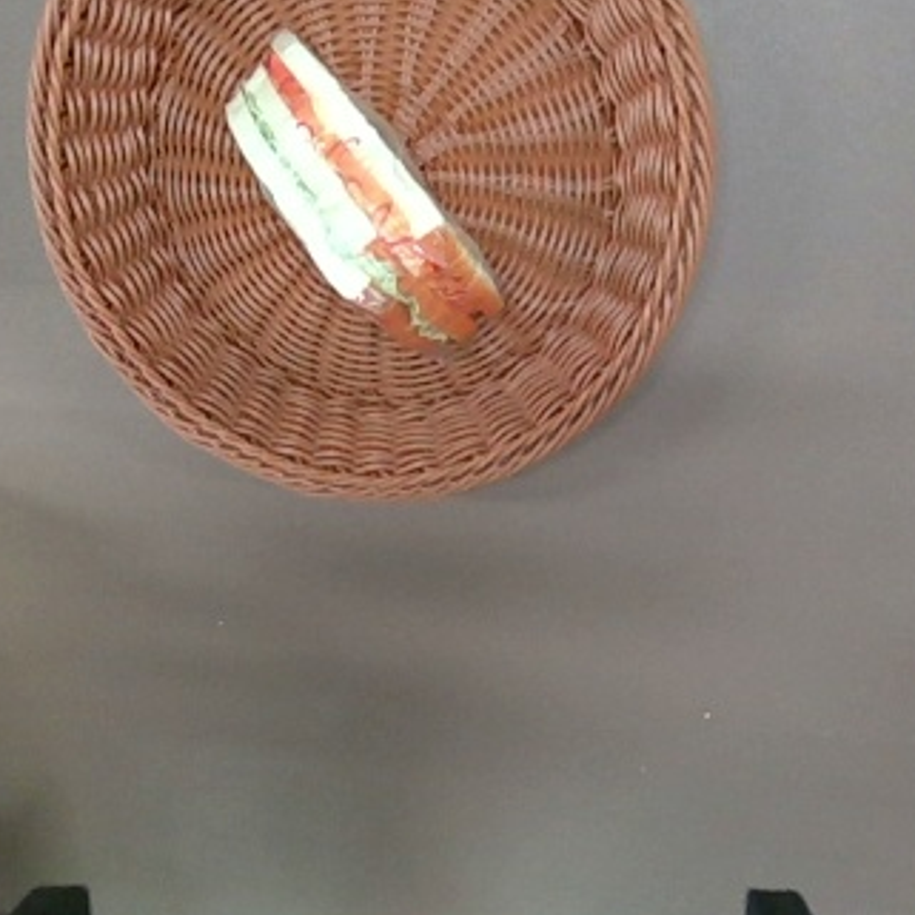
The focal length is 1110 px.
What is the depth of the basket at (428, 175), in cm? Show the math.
Actual span ≈ 29.4 cm
Opposite edges: (32, 175), (711, 175)
Apparent span = 711 - 32 = 679 px
Distance from the camera = focal length * actual span / apparent span = 1110 * 29.4 / 679 = 48.1 cm
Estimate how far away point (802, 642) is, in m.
0.599
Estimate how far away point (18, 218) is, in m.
0.541
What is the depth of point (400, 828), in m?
0.661
